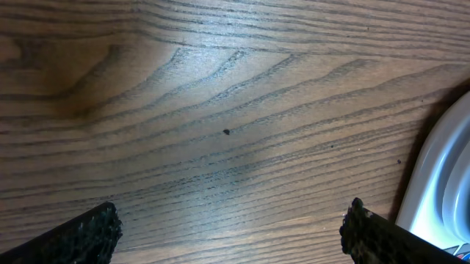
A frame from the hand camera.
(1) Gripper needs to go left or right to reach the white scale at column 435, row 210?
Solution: Right.
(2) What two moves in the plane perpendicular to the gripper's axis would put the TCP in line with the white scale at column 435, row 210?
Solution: Right by 16.9 cm; down by 7.5 cm.
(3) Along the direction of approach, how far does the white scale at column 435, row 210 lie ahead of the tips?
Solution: 8.1 cm.
